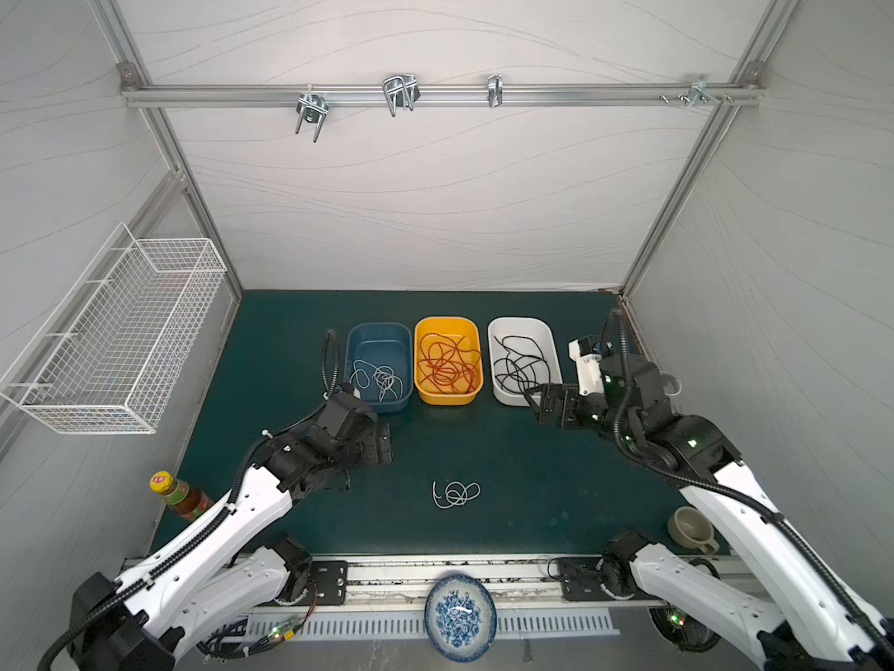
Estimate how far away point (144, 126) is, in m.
0.851
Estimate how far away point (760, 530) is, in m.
0.428
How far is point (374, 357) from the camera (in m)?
1.074
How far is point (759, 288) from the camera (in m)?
0.803
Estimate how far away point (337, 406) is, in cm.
58.9
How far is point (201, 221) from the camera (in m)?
1.035
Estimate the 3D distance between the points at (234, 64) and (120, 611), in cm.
88.3
